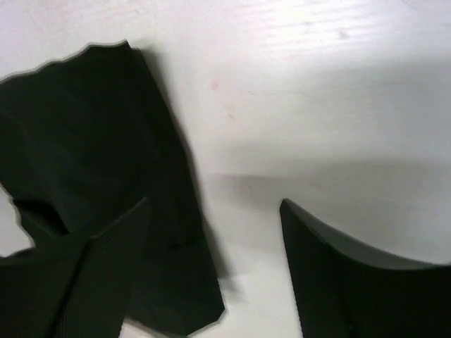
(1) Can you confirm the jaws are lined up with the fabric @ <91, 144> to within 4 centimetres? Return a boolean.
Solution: False
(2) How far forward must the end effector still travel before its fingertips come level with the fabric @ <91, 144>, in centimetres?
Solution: 5 centimetres
